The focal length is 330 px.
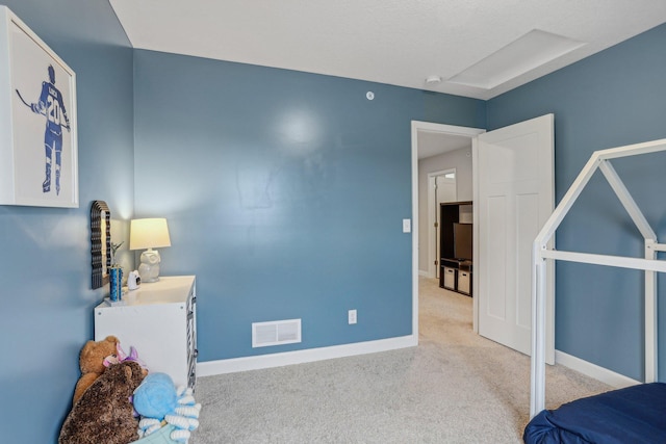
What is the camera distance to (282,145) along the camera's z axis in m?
2.69

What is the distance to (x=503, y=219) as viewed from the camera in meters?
3.08

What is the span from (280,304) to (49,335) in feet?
5.38

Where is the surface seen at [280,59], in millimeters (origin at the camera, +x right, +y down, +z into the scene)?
(-403, -1244, 2535)

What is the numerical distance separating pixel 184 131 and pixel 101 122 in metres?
0.76

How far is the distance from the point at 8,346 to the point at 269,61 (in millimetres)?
2323

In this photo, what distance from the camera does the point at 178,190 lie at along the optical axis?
2.45 metres

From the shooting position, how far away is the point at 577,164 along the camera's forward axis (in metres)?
2.58

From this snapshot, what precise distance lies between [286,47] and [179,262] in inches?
68.6

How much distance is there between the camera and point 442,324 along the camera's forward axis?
12.0ft

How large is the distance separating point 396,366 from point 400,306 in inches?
22.3

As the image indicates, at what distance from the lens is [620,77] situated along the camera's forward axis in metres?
2.30

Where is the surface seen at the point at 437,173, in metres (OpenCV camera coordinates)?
(1.92, -0.90, 6.08)

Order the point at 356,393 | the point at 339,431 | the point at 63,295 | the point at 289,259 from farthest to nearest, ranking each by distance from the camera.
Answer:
1. the point at 289,259
2. the point at 356,393
3. the point at 339,431
4. the point at 63,295

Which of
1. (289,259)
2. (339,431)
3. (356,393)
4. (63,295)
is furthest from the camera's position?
(289,259)

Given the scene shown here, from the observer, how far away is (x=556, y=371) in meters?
2.55

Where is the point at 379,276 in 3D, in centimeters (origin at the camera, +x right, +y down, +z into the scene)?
(42, 49, 299)

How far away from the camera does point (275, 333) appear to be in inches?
105

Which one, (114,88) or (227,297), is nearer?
(114,88)

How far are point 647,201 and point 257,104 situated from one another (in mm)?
2809

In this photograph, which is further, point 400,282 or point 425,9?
point 400,282

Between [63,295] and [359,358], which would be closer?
[63,295]

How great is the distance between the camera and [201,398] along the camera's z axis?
2.17 m
